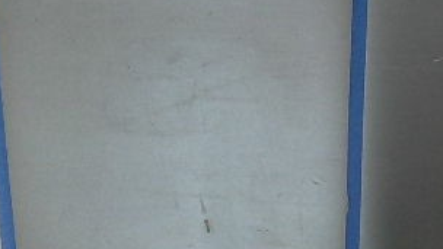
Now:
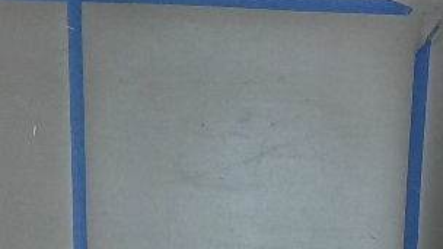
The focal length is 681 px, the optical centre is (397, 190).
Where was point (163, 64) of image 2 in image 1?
[82, 1]
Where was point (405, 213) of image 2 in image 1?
[348, 156]
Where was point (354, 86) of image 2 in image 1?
[290, 23]
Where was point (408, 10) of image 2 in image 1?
out of view
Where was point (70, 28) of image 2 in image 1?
out of view
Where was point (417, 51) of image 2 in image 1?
out of view
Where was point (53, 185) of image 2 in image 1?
out of view
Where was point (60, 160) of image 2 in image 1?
out of view
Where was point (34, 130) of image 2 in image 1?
out of view
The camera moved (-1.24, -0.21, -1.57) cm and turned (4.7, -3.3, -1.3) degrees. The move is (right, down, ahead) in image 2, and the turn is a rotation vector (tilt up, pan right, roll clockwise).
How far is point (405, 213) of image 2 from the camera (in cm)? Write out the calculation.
Same point in image 1: (348, 156)
Lens distortion: small
Corrected for the turn = (348, 156) rotated by (-4.7, 3.3, 1.3) degrees = (387, 211)
Disparity in x = 387 - 405 = -18 px
Pixels from centre = 387 - 397 = -10 px
Depth = (focal length * move right - pixels from centre * move ahead) / disparity = (681 * (-1.24) - (-10) * (-1.57)) / (-18) = (-844.44 - 15.7) / (-18) = -860.14 / (-18) = 47.8 cm
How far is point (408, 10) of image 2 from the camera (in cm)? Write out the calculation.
Same point in image 1: out of view, so can't triangulate
Depth: about 45.2 cm
